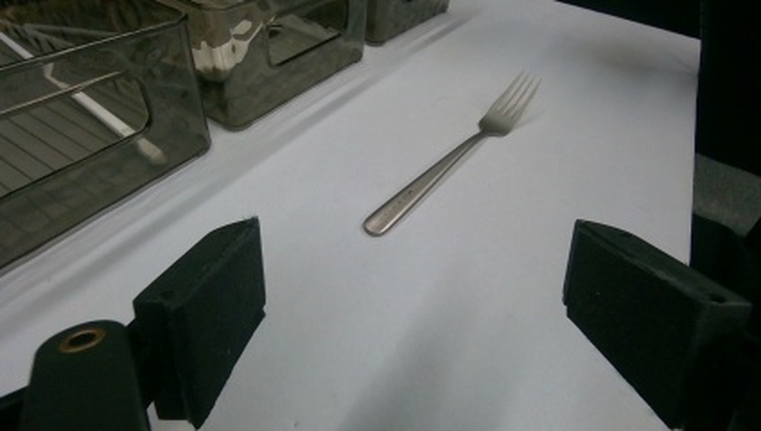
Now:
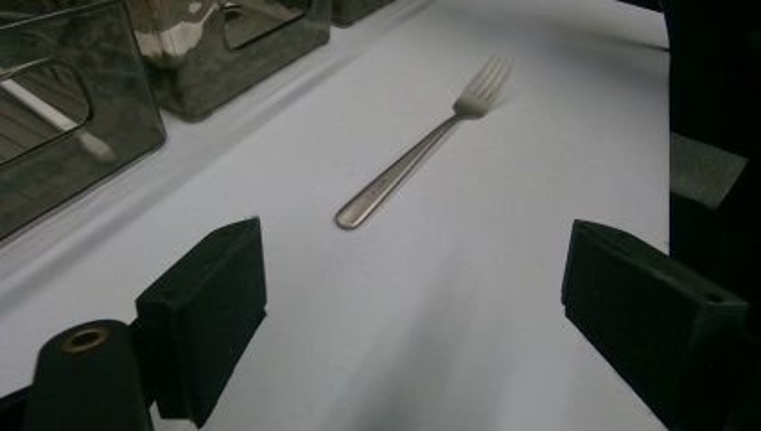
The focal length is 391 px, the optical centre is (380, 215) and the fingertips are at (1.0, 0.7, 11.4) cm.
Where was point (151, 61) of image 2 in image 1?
[203, 75]
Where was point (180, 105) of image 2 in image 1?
[224, 115]
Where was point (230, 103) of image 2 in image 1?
[269, 114]
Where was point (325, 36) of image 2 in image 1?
[358, 55]
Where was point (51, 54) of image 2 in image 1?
[122, 69]
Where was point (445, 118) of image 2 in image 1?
[471, 135]
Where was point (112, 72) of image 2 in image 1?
[169, 85]
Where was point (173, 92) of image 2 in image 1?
[219, 103]
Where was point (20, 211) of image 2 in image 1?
[84, 205]
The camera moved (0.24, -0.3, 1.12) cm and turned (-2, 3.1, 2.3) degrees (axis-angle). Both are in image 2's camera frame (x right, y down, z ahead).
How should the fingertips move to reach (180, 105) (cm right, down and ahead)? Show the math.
Same point in image 1: (224, 115)
Lens distortion: small
Without the rotation = (224, 115) rotated by (2, -3.1, -2.3) degrees = (193, 105)
Parallax in x = 193 - 180 = 13 px
Pixels from centre = 193 - 380 = -187 px
Depth = (focal length * move right - pixels from centre * move ahead) / parallax = (391 * 0.24 - (-187) * 1.12) / 13 = (93.84 - (-209.44)) / 13 = 303.28 / 13 = 23.3 cm
Right of the camera ~ -12.0 cm
Down from the camera ~ -6.7 cm
Offset = (right, down, depth) - fingertips = (-12.0, -6.7, 23.3) - (1.0, 0.7, 11.4) = (-13.0, -7.4, 11.9) cm
If I closed now, would that point be between the fingertips? no
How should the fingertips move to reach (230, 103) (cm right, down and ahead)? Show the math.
Same point in image 1: (269, 114)
Lens distortion: small
Without the rotation = (269, 114) rotated by (2, -3.1, -2.3) degrees = (240, 103)
Parallax in x = 240 - 230 = 10 px
Pixels from centre = 240 - 380 = -140 px
Depth = (focal length * move right - pixels from centre * move ahead) / parallax = (391 * 0.24 - (-140) * 1.12) / 10 = (93.84 - (-156.8)) / 10 = 250.64 / 10 = 25.1 cm
Right of the camera = (x - centre x) * depth / focal length = (230 - 380) * 25.1 / 391 = -9.6 cm
Down from the camera = (y - centre y) * depth / focal length = (103 - 215) * 25.1 / 391 = -7.2 cm
Offset = (right, down, depth) - fingertips = (-9.6, -7.2, 25.1) - (1.0, 0.7, 11.4) = (-10.6, -7.9, 13.7) cm
If I closed now, would that point be between the fingertips? no
